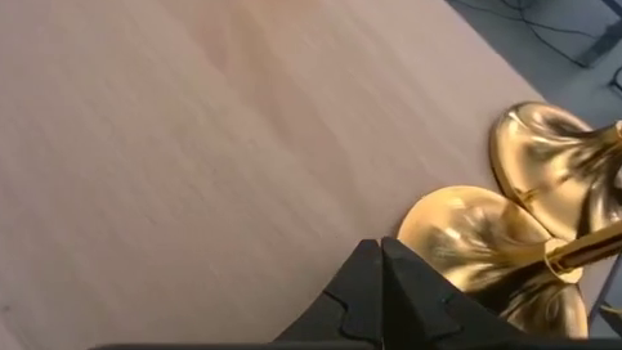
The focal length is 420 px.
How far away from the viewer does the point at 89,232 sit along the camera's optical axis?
0.326 ft

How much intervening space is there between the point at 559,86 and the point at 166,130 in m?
2.280

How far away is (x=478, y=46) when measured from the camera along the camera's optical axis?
181mm

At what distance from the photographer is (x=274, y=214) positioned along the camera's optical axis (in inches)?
4.53

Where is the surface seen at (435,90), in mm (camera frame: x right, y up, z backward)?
(49, 33, -159)

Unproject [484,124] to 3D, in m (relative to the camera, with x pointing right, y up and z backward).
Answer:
(0.068, 0.020, -0.159)

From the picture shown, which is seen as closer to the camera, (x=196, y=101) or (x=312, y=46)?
(x=196, y=101)

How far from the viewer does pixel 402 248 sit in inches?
3.77

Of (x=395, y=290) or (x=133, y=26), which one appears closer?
(x=395, y=290)

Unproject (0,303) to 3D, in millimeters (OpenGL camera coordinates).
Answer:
(-63, -26, -88)

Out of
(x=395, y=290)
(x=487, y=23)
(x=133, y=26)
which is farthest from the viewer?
(x=487, y=23)

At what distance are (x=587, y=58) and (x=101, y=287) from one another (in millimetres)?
2609

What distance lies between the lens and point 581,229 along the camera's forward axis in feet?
0.431

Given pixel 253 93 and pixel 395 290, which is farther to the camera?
pixel 253 93

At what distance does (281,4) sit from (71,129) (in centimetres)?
8.5

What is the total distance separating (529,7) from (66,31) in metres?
2.634

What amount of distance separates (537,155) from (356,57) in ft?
0.247

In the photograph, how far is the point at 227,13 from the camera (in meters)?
0.145

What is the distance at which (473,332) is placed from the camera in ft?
0.192

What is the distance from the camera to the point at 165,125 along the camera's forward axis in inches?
4.65

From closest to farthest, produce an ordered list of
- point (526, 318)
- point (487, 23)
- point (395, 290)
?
point (395, 290) → point (526, 318) → point (487, 23)

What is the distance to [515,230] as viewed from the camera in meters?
0.126

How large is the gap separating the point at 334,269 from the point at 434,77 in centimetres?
9.2
